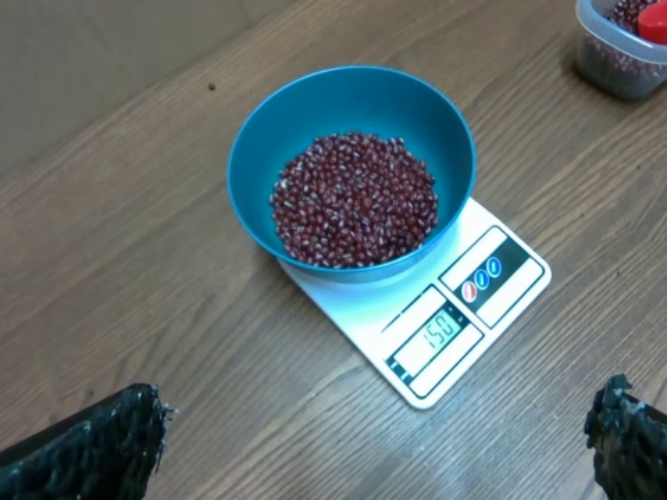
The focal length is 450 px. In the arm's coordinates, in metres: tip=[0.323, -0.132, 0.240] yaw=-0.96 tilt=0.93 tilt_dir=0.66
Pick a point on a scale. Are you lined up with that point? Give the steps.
Scale: pixel (423, 318)
Where the gripper would land if it went straight down: (401, 459)
Offset right in the image: about 0.018 m
Offset up in the image: about 0.095 m
Image right, in the arm's axes = (cos(yaw), sin(yaw)) = (cos(-0.96), sin(-0.96)) = (0.574, -0.819)
Image up, in the arm's axes = (-sin(yaw), cos(yaw)) = (0.819, 0.574)
Move = offset right * image right + offset up * image up = 0.018 * (0.574, -0.819) + 0.095 * (0.819, 0.574) = (0.088, 0.040) m
Goal = tip + move = (0.323, -0.132) + (0.088, 0.040) = (0.411, -0.092) m
Distance to move = sqrt(0.088^2 + 0.040^2) = 0.097 m
Lined up (within 0.02 m)? 0.097 >= 0.02, so no
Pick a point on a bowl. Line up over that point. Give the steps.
Bowl: pixel (370, 99)
Where the gripper would land if it went straight down: (401, 459)
Offset right in the image: about -0.020 m
Offset up in the image: about 0.254 m
Image right, in the arm's axes = (cos(yaw), sin(yaw)) = (cos(-0.96), sin(-0.96)) = (0.574, -0.819)
Image up, in the arm's axes = (-sin(yaw), cos(yaw)) = (0.819, 0.574)
Move = offset right * image right + offset up * image up = -0.020 * (0.574, -0.819) + 0.254 * (0.819, 0.574) = (0.197, 0.162) m
Goal = tip + move = (0.323, -0.132) + (0.197, 0.162) = (0.520, 0.030) m
Distance to move = sqrt(0.197^2 + 0.162^2) = 0.255 m
Already lined up (within 0.02 m)? 0.255 >= 0.02, so no
